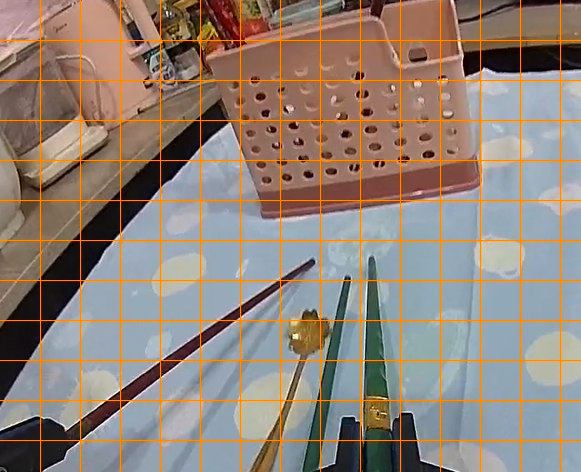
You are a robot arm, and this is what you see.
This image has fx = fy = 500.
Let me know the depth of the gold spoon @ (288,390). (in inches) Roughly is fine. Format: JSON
{"value_in": 11}

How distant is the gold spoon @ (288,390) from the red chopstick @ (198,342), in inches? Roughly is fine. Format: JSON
{"value_in": 3}

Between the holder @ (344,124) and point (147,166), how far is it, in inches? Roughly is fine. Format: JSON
{"value_in": 14}

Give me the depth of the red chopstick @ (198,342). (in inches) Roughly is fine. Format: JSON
{"value_in": 13}

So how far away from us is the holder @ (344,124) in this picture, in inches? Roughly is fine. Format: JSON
{"value_in": 14}

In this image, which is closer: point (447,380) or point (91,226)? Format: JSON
{"value": "point (447,380)"}

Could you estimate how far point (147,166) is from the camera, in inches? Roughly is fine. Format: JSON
{"value_in": 25}

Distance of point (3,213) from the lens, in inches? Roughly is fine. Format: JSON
{"value_in": 22}

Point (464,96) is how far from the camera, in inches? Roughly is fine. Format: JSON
{"value_in": 13}

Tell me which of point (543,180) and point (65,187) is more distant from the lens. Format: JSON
{"value": "point (65,187)"}

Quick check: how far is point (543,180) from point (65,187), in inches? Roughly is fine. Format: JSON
{"value_in": 23}

